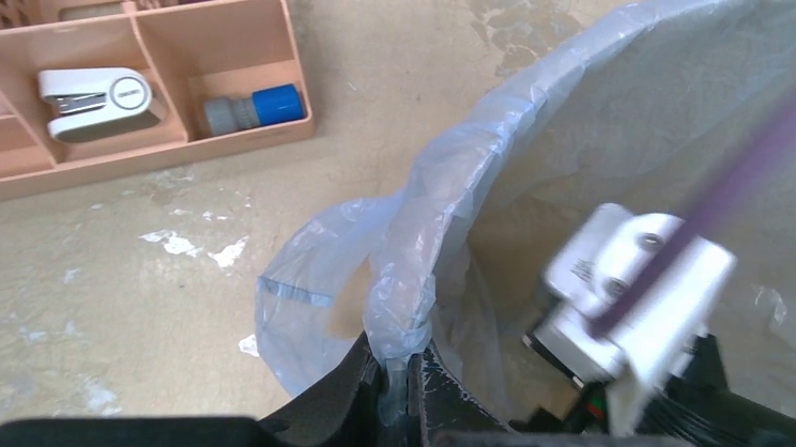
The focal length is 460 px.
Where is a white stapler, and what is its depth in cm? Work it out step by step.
Position in the image: (100, 96)
Opposite edges: (54, 107), (156, 99)
Apparent size = √((156 - 54)² + (107 - 99)²) = 102 px
Real size ≈ 6.1 cm
Distance from the camera = focal length × real size / apparent size = 460 × 6.1 / 102 = 27.5 cm
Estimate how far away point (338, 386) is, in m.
0.096
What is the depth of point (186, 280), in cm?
33.8
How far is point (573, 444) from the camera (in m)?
0.034
